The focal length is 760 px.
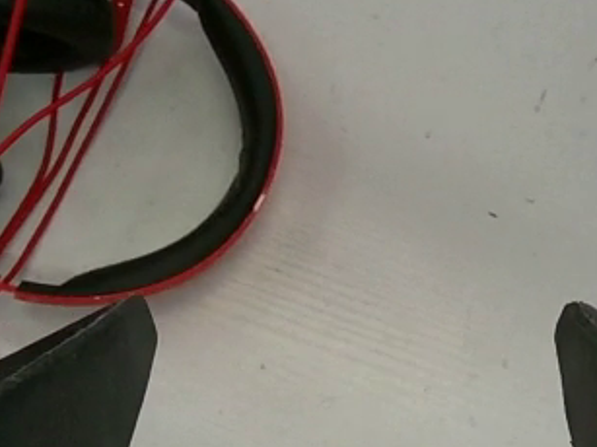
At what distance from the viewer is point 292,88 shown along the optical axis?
385 millimetres

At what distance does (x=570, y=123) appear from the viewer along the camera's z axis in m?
0.39

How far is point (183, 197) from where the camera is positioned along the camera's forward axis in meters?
0.37

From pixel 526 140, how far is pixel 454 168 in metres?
0.04

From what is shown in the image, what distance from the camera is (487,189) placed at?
38.0 cm

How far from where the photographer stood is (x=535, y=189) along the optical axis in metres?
0.38

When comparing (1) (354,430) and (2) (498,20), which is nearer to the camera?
(1) (354,430)

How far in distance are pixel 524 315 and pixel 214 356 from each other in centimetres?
15.0

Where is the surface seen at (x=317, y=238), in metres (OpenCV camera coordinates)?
(0.010, 0.007, 0.369)

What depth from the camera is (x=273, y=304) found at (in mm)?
361

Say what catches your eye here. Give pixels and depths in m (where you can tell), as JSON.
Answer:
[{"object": "thin red cable", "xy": [2, 76]}, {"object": "headband", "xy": [261, 127], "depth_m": 0.345}]

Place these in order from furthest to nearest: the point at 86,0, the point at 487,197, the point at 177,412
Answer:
the point at 487,197
the point at 177,412
the point at 86,0

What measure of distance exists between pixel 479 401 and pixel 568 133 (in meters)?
0.15

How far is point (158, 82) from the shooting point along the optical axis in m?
0.38

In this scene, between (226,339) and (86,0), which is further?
(226,339)

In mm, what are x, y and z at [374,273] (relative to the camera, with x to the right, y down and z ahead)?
(37, 24, 367)

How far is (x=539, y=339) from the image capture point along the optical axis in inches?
14.31

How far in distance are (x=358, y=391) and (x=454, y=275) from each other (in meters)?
0.07
